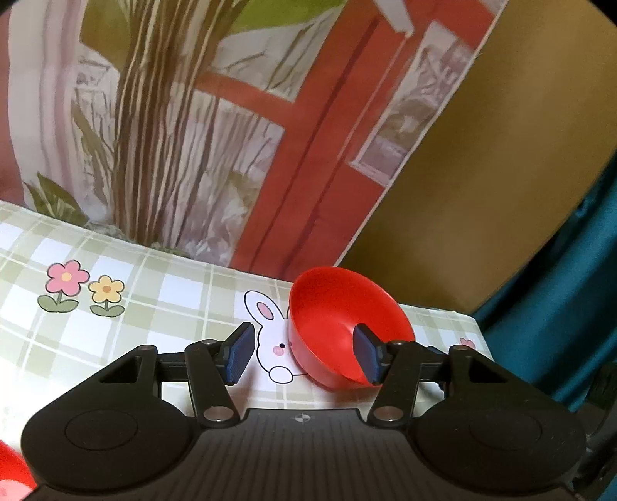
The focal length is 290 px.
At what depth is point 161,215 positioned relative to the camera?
25.0cm

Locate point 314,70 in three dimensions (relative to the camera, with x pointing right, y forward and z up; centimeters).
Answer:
(0.7, 16.7, 12.7)

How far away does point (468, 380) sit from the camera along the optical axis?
0.218 feet

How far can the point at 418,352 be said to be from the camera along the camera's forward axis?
0.296 ft

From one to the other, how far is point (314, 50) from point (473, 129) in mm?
154

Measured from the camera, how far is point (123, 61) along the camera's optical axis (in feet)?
0.457

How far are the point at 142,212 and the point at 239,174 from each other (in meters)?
0.108

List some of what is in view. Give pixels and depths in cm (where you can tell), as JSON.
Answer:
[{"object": "red bowl", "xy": [335, 323], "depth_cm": 25.3}, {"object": "teal curtain", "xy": [570, 308]}]

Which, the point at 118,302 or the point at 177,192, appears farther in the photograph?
the point at 177,192

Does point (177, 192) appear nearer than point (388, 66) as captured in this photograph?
No

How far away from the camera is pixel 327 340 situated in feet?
0.792

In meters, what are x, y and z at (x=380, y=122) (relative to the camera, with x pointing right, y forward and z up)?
(0.057, 0.198, 0.102)

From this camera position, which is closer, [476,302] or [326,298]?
[326,298]

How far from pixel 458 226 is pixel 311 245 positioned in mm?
164

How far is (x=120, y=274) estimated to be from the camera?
0.199 metres

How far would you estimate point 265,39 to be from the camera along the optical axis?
0.147 m

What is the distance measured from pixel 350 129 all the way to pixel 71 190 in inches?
10.54

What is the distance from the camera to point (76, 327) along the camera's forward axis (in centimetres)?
15.1
